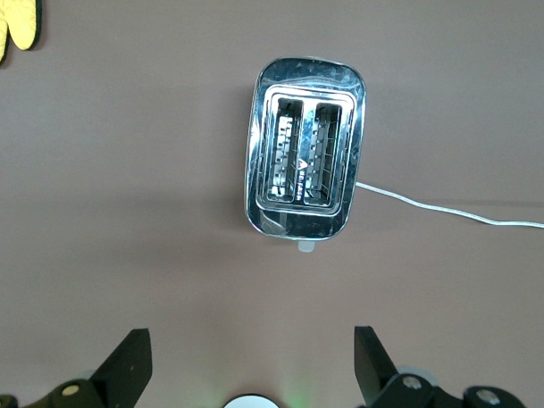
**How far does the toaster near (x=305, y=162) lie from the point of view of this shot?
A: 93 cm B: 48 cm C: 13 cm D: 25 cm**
B

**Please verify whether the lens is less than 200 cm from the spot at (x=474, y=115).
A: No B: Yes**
B

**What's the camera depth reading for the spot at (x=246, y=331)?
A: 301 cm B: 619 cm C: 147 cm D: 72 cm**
D

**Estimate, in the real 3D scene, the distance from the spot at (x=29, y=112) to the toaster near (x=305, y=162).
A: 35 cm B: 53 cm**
B

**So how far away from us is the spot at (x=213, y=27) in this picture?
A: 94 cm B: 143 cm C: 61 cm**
C

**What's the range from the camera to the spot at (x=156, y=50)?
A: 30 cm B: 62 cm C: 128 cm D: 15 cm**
B

